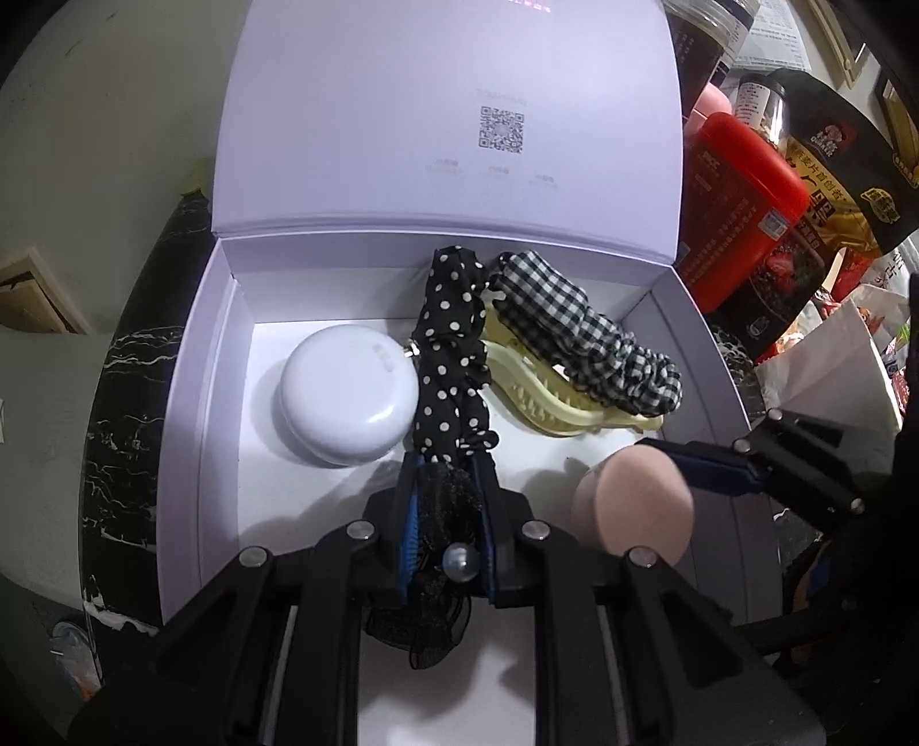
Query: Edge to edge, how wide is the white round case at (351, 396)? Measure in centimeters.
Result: 4.9 cm
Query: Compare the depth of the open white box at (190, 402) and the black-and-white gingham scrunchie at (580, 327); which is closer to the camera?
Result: The open white box
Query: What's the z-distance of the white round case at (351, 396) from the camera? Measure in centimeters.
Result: 11.1 cm
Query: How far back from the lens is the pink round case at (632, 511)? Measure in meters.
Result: 0.100 m
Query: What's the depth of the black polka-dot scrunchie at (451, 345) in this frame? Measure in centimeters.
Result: 12.5 cm
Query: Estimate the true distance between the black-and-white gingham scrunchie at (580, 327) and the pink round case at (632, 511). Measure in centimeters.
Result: 7.0 cm
